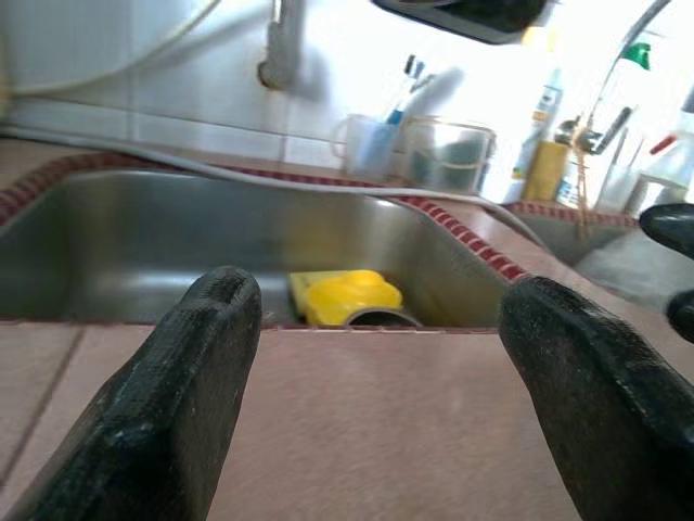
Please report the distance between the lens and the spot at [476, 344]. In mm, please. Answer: roughly 261 mm
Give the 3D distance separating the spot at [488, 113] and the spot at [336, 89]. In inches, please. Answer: roughly 8.4 in
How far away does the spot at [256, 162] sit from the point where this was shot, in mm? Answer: roughly 571 mm
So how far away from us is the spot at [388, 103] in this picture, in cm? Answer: roughly 55.4 cm
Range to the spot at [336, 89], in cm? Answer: roughly 58.8 cm
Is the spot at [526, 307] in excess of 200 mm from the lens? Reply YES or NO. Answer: NO
